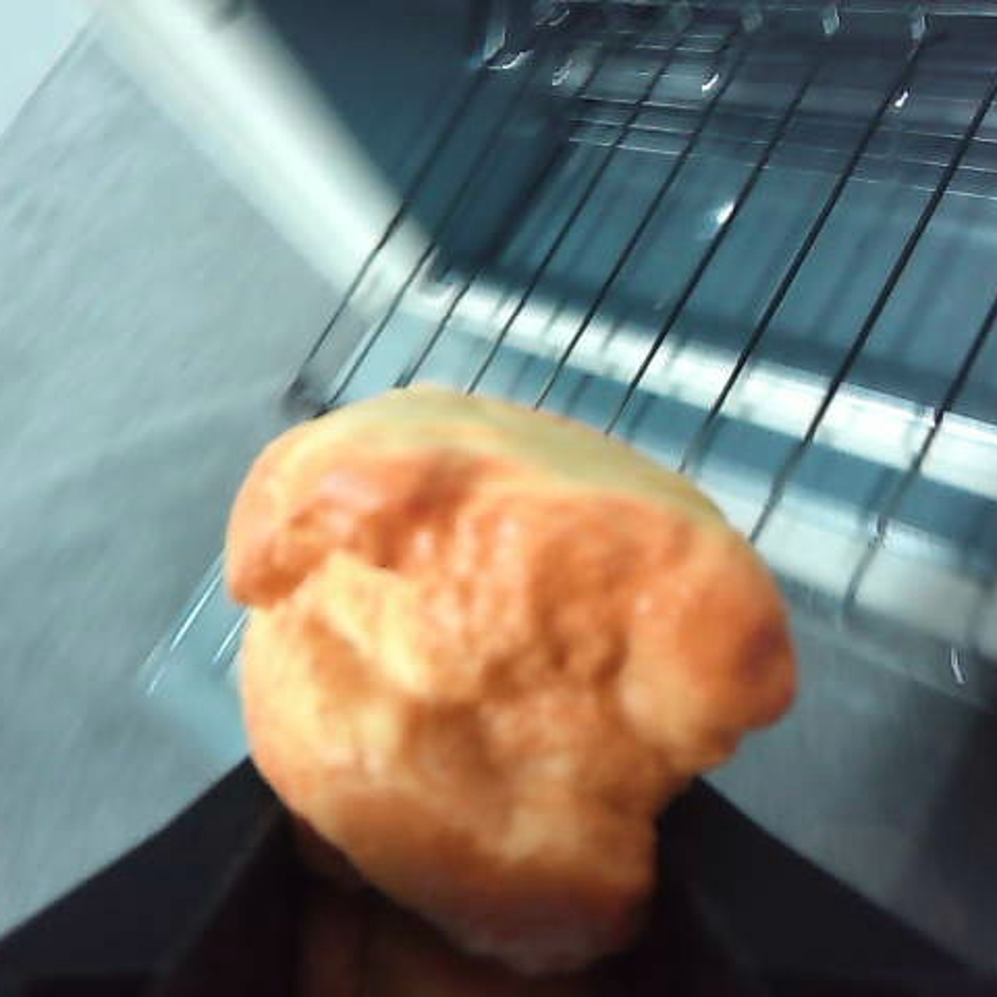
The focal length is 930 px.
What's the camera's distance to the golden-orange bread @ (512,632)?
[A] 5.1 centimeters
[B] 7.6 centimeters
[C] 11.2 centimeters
B
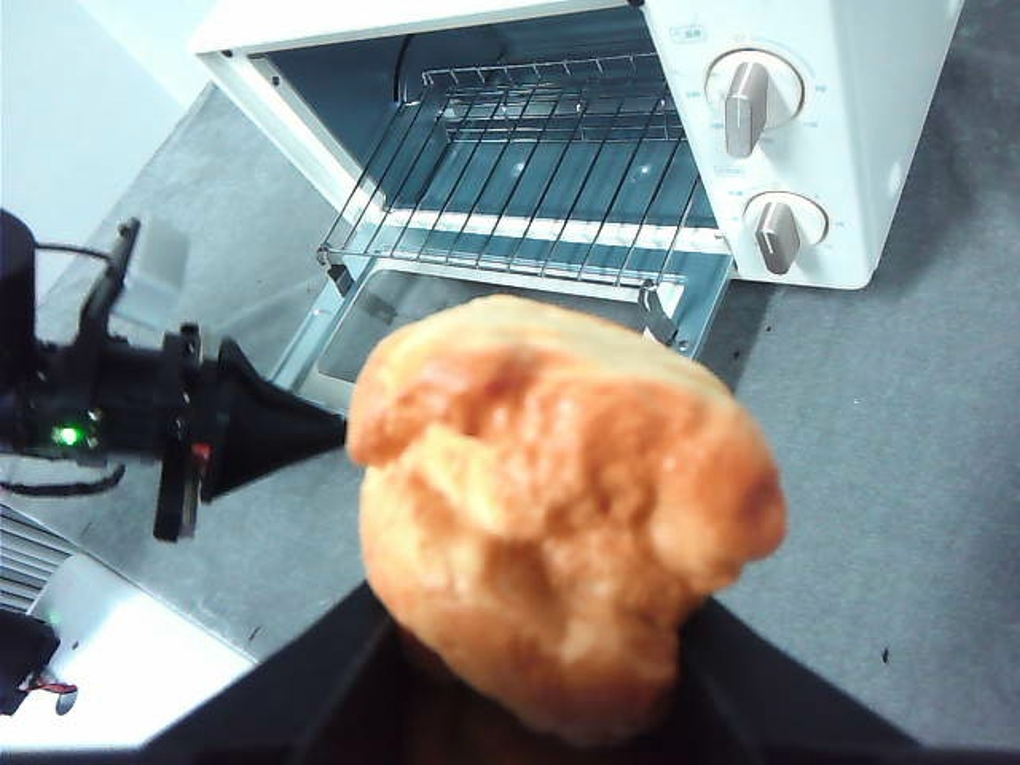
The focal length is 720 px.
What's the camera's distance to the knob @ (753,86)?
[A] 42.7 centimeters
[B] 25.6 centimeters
B
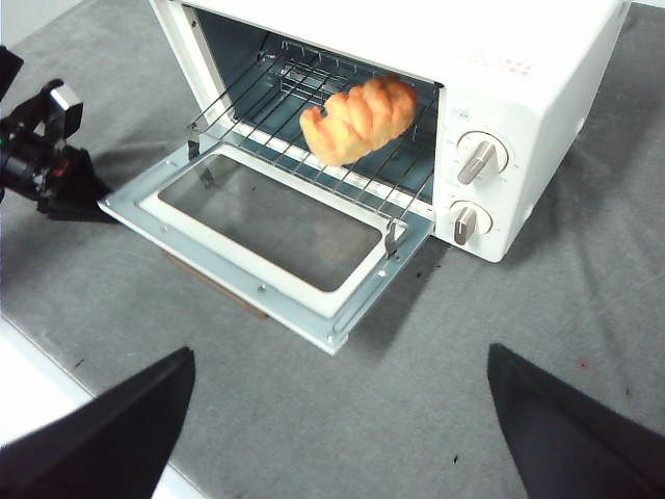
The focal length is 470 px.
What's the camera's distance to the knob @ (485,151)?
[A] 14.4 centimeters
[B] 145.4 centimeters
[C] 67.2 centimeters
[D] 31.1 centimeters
D
